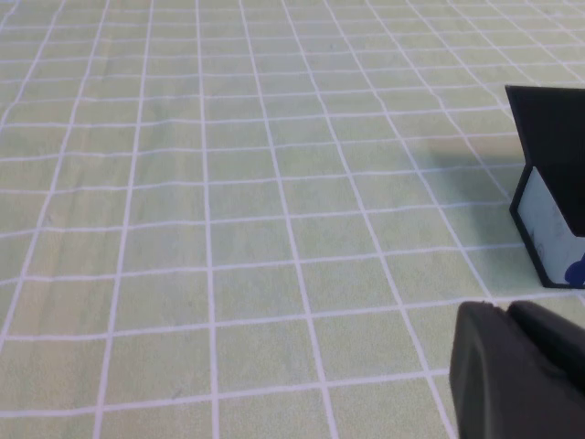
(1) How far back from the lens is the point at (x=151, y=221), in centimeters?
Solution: 34.0
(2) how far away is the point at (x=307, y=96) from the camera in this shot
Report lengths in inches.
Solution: 18.7
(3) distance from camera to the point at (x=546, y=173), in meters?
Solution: 0.323
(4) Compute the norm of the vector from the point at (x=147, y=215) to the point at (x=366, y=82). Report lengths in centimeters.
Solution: 25.2
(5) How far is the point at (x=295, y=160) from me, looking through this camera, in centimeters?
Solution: 39.7
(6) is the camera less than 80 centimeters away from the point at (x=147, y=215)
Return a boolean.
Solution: true
